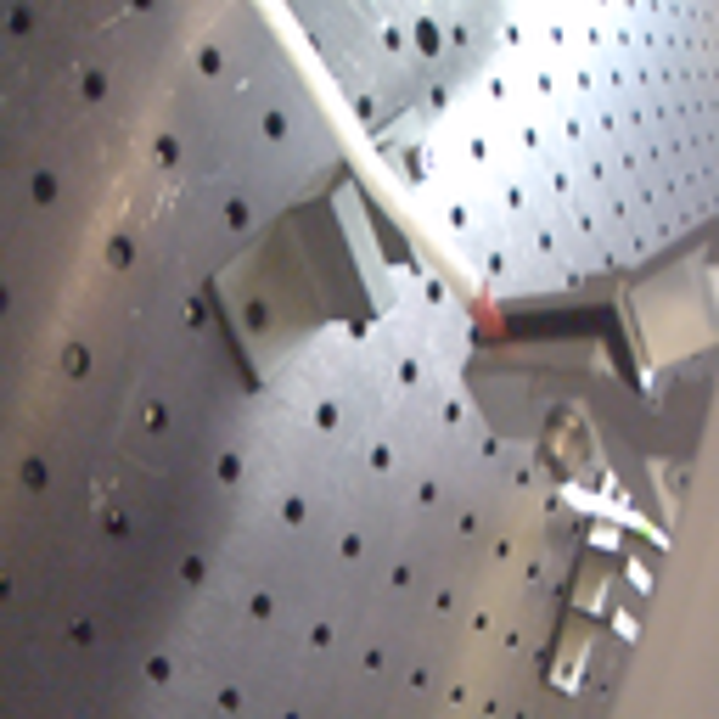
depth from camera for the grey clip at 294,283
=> 17.3 centimeters
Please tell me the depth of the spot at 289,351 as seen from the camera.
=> 17.1 centimeters
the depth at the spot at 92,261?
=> 14.1 centimeters
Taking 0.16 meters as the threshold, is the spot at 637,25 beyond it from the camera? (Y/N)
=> Y
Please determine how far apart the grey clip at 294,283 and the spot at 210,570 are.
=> 6.8 centimeters
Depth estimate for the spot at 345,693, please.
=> 19.3 centimeters
